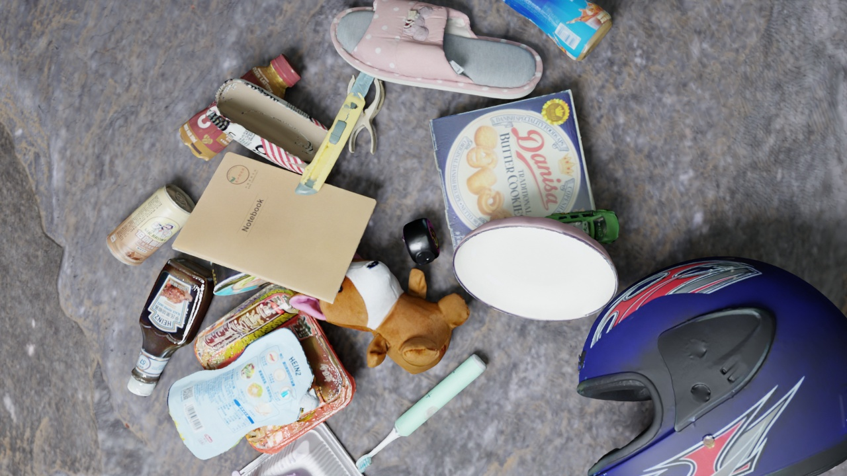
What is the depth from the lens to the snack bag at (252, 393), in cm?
74.9
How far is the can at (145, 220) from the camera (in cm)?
83.4
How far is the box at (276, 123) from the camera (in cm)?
77.7
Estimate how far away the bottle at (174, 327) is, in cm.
84.4
